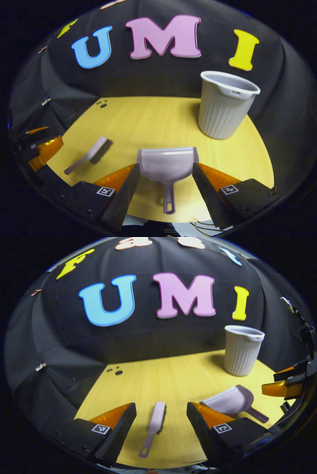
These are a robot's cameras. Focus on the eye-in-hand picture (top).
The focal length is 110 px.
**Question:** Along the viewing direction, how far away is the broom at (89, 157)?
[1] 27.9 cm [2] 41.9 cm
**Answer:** 1

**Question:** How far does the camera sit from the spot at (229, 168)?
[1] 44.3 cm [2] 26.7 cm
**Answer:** 2

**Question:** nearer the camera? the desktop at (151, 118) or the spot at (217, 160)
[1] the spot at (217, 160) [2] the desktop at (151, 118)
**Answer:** 1

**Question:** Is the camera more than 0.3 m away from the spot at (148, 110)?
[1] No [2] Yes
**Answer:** 2

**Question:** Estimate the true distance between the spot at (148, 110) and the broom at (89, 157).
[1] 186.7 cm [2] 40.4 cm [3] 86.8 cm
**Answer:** 2

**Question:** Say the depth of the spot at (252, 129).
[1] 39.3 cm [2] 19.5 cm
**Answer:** 1

